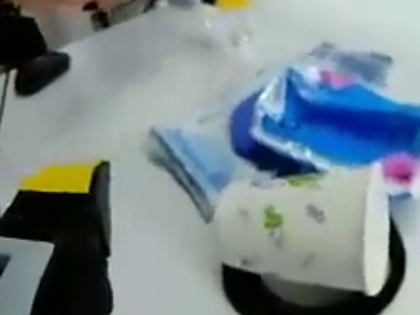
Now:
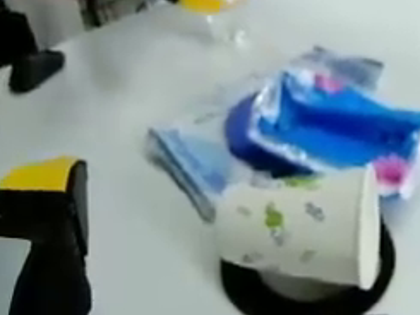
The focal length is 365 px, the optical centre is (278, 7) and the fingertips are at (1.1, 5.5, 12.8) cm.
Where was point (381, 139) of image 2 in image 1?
[390, 136]
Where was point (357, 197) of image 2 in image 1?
[362, 196]
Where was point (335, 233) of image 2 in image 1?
[338, 235]
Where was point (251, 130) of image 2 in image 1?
[254, 129]
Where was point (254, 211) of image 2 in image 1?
[253, 212]
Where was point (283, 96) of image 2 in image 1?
[289, 93]
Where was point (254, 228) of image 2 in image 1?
[253, 230]
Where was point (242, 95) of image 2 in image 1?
[247, 92]
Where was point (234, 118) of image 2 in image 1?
[237, 117]
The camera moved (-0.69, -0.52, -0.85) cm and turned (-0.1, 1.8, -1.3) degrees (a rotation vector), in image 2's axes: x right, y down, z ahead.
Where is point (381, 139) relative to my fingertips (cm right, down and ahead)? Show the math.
In image 1: (390, 136)
Lens distortion: too large to triangulate
Depth by eye: about 24.9 cm
Right of the camera: about 7.6 cm
Down from the camera: about 9.7 cm
Offset = (right, down, depth) - fingertips = (7.6, 9.7, 24.9) - (1.1, 5.5, 12.8) = (6.5, 4.2, 12.1) cm
Between the fingers? no
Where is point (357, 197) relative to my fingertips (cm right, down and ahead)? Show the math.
In image 1: (362, 196)
Lens distortion: too large to triangulate
Depth by eye: about 15.3 cm
Right of the camera: about 3.8 cm
Down from the camera: about 9.0 cm
Offset = (right, down, depth) - fingertips = (3.8, 9.0, 15.3) - (1.1, 5.5, 12.8) = (2.7, 3.5, 2.5) cm
Between the fingers? no
